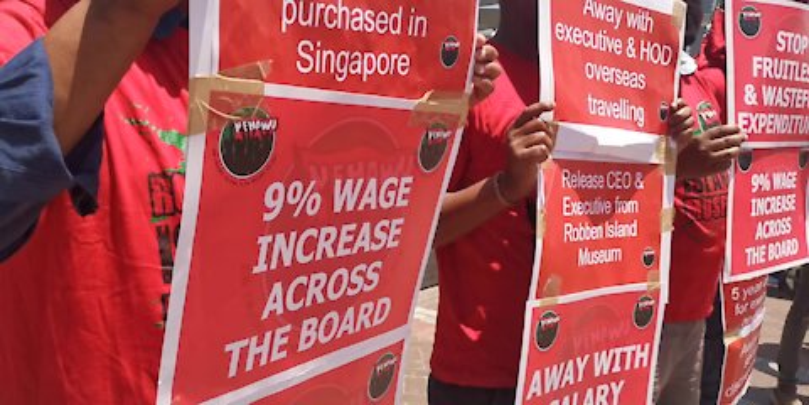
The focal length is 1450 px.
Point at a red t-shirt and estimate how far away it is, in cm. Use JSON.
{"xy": [486, 250], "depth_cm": 226.7}
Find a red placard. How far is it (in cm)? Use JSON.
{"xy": [599, 226], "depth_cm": 229.8}
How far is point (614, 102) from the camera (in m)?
2.31
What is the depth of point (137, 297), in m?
1.67
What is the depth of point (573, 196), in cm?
224.4
